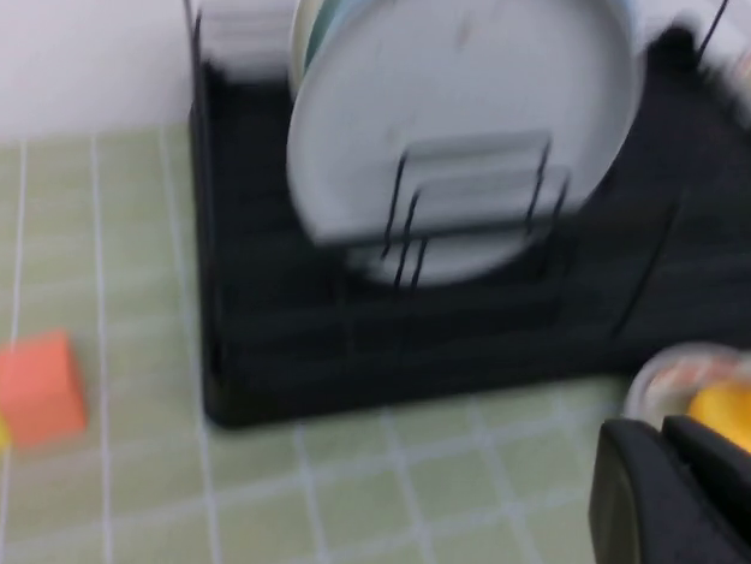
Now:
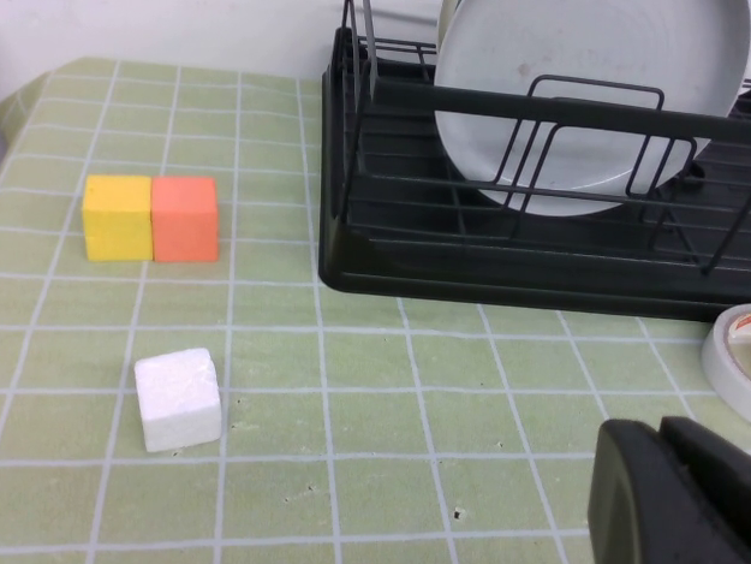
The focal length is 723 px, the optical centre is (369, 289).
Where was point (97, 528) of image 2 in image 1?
out of view
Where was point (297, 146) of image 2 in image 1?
[166, 229]
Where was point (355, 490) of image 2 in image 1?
out of view
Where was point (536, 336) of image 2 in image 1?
[447, 446]
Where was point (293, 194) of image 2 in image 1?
[168, 301]
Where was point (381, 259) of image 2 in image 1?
[264, 401]
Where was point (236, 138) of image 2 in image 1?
[95, 235]
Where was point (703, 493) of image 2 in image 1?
on the gripper
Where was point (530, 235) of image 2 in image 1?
[428, 319]
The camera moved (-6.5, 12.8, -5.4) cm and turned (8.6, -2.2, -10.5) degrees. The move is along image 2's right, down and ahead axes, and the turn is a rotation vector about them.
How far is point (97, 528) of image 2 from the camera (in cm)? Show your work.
Same point in image 1: out of view, so can't triangulate
Depth by eye ≈ 31.1 cm
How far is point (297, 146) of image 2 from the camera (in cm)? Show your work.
Same point in image 1: (166, 229)
Lens distortion: small
Corrected for the turn = (166, 229) rotated by (-8.6, 2.2, 10.5) degrees = (201, 304)
Parallax in y = 304 − 146 = 158 px
Pixels from centre = 304 − 289 = 15 px
Depth = (focal length × move down − pixels from centre × move ahead) / parallax = (723 × 12.8 − 15 × (-5.4)) / 158 = (9254.4 − (-81)) / 158 = 9335.4 / 158 = 59.1 cm
